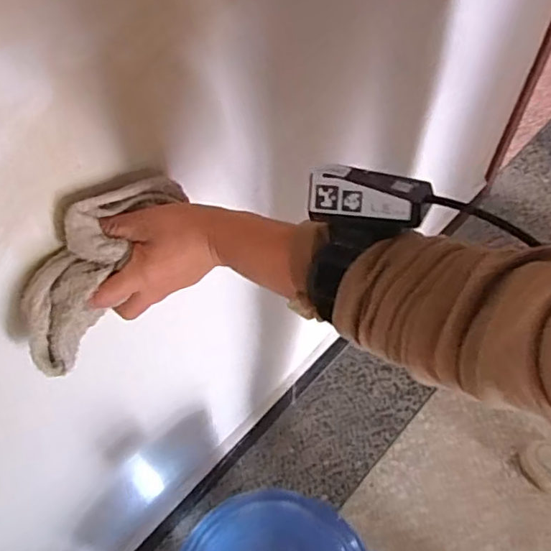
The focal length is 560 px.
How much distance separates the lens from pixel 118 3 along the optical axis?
0.32m

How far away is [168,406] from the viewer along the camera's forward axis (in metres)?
0.74

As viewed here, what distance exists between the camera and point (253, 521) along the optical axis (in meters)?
0.69

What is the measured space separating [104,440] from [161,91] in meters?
0.44

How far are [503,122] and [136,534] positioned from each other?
104.6cm

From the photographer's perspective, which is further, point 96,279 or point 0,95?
point 96,279

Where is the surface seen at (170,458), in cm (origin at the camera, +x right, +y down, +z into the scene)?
(-16.2, 28.1, 85.5)

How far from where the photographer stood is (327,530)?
711mm

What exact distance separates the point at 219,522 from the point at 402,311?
0.49 metres

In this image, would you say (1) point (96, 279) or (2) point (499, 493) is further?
(2) point (499, 493)

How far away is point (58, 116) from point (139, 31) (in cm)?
7.4

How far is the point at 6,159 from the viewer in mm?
327

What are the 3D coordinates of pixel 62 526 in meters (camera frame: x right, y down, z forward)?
(-0.266, 0.312, 0.687)

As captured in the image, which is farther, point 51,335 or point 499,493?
point 499,493

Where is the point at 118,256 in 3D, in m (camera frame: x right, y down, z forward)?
(-0.113, -0.014, 0.395)

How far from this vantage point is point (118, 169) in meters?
0.41

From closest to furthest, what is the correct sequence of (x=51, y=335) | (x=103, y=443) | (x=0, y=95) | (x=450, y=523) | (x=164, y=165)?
(x=0, y=95) < (x=51, y=335) < (x=164, y=165) < (x=103, y=443) < (x=450, y=523)

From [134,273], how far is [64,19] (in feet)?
0.57

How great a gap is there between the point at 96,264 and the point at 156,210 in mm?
59

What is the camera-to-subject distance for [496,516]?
1.03m

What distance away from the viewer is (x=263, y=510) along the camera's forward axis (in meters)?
0.70

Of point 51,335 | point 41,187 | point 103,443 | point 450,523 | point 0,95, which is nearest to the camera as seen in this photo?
point 0,95

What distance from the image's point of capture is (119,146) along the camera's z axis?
39.3 cm
